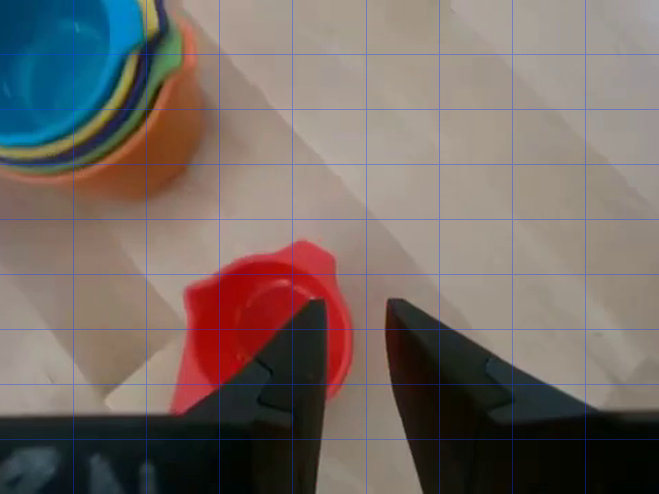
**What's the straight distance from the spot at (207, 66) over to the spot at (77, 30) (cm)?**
Around 6.1 cm, point to point.

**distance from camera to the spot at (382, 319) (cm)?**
Estimated at 19.3 cm.

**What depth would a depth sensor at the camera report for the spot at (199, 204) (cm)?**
Maybe 20.0 cm.

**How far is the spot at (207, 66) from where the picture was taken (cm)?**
Roughly 20.9 cm from the viewpoint.

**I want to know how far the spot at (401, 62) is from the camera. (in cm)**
Somewhere near 20.9 cm.

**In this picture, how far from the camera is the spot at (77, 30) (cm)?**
About 16.0 cm.

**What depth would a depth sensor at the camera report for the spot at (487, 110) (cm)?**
20.5 cm from the camera.

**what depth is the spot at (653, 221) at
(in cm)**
About 19.7 cm from the camera.

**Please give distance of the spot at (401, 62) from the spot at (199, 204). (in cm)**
Somewhere around 11.4 cm.

